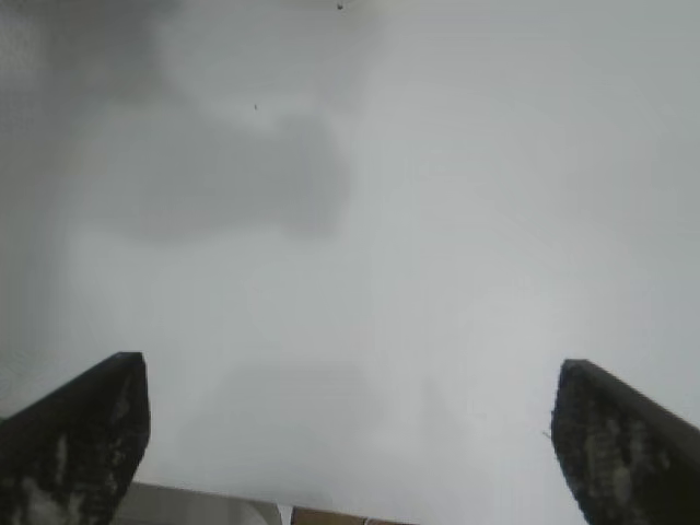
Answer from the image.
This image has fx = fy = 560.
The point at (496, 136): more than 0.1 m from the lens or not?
Yes.
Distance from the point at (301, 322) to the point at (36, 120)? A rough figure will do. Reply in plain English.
roughly 0.17 m
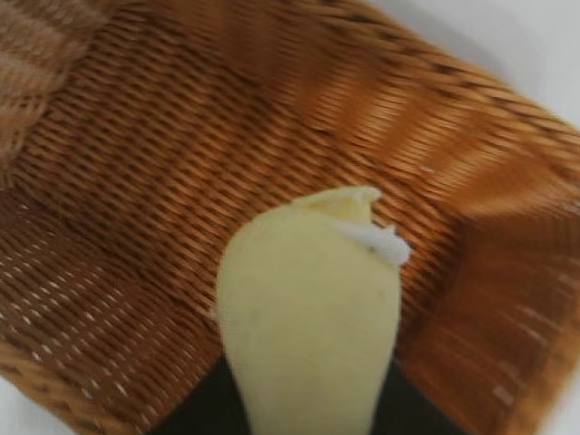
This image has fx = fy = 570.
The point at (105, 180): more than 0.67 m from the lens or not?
No.
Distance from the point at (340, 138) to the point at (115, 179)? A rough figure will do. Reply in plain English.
roughly 0.11 m
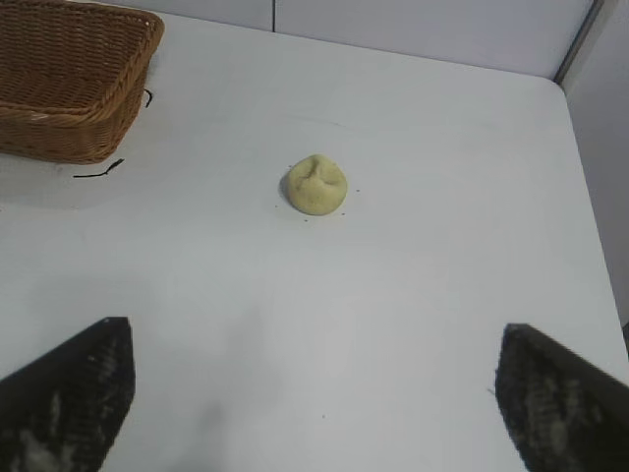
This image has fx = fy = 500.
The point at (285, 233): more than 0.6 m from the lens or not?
No.
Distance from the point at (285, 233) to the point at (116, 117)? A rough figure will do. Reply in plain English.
roughly 0.19 m
